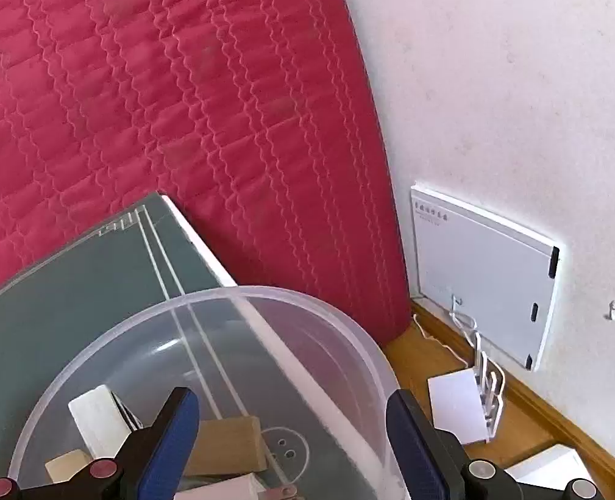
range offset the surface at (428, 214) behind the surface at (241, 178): 5.6 in.
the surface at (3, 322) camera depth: 15.0 in.
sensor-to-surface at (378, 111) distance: 32.9 in.
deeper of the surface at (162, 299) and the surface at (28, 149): The surface at (28, 149).
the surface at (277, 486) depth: 6.0 in.
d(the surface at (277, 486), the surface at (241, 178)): 24.4 in.
